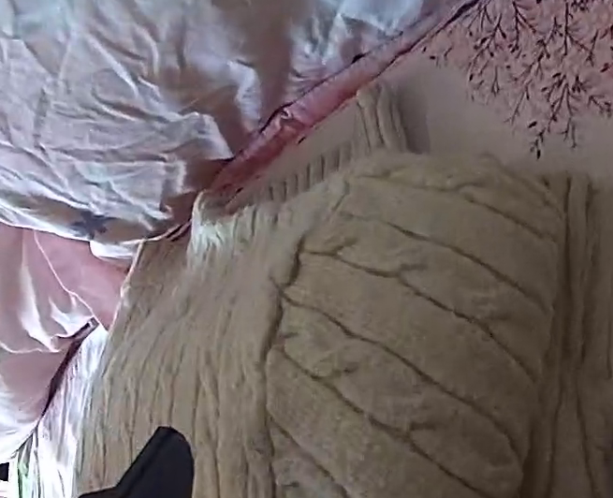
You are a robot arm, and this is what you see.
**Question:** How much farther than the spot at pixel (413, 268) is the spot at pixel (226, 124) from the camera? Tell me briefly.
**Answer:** Roughly 0.123 metres.

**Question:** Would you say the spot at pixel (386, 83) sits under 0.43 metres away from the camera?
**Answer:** Yes.

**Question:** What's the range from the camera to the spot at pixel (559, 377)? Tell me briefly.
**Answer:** Its depth is about 0.115 metres.

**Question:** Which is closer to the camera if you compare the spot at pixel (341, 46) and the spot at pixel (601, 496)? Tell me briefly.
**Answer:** The spot at pixel (601, 496) is nearer the lens.

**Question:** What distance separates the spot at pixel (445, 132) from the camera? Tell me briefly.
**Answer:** Close to 0.189 metres.

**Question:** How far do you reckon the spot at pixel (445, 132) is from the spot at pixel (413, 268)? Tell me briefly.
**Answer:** Close to 0.085 metres.

